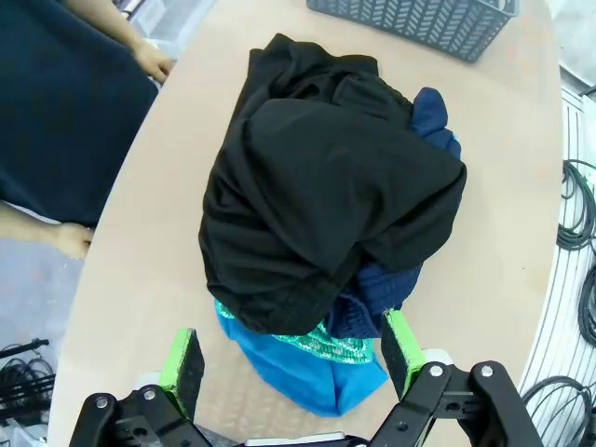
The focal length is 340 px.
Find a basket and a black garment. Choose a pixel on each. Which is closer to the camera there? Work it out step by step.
Basket: pixel (460, 28), depth ~ 36.2 cm
Black garment: pixel (323, 186), depth ~ 22.3 cm
Compare the depths: 22.3 < 36.2
Closer: black garment
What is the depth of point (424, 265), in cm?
37.3
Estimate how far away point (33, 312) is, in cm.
123.4
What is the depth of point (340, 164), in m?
0.227
